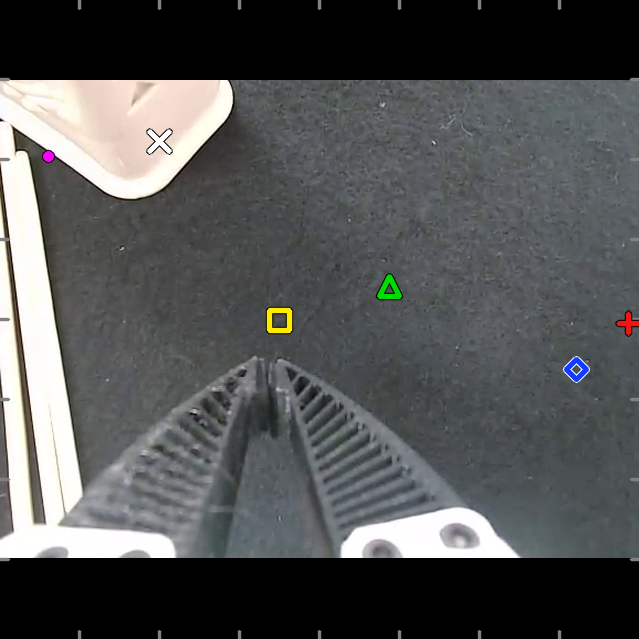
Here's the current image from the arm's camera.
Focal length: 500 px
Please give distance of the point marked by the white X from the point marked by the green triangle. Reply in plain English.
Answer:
Straight line: 103 mm.
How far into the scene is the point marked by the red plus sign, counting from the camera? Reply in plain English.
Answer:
The point marked by the red plus sign sits about 198 mm away.
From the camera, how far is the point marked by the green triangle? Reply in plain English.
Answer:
About 195 mm.
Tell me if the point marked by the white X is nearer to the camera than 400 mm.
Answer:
Yes
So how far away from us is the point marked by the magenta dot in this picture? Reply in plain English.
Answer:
Its depth is about 201 mm.
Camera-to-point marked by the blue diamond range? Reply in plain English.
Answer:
It's 192 mm away.
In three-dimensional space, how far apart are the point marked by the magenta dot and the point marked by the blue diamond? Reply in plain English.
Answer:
About 223 mm, straight-line.
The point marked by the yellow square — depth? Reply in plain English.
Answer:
The camera is 189 mm from the point marked by the yellow square.
